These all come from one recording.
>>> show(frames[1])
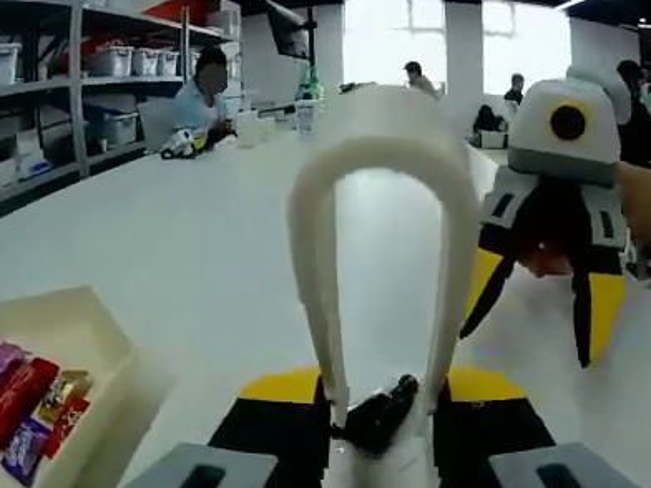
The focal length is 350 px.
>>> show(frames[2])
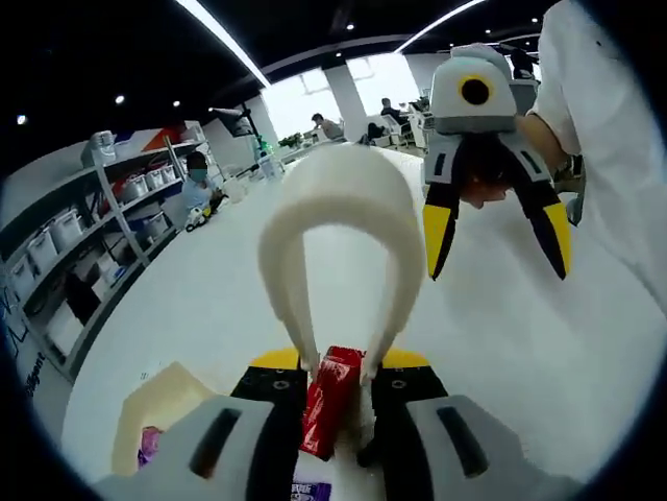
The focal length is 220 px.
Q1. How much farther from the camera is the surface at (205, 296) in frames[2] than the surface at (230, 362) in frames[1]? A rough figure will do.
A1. 0.09 metres.

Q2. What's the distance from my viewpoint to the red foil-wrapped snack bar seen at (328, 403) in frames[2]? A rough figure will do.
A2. About 0.11 metres.

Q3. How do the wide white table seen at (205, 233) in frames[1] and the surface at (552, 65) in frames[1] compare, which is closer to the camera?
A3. The wide white table seen at (205, 233) in frames[1].

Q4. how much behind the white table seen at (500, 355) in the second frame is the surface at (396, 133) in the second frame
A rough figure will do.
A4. About 4.14 metres.

